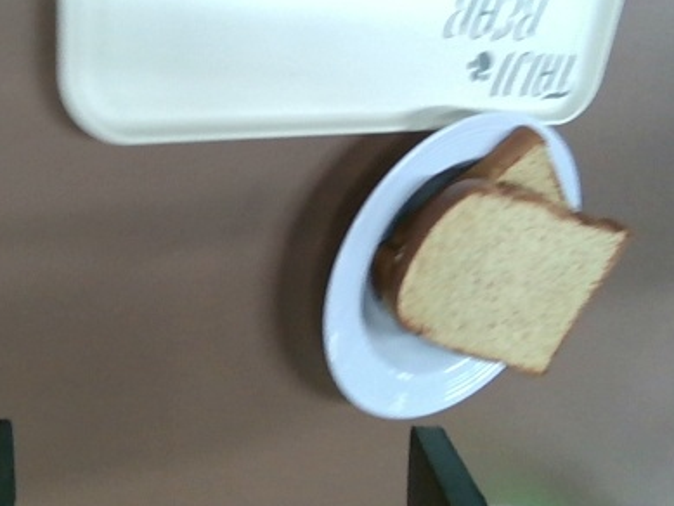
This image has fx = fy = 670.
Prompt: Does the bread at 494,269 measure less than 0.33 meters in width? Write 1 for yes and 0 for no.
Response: 1

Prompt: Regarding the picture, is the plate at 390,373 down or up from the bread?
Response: down

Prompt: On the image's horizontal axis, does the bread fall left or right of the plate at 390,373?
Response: right

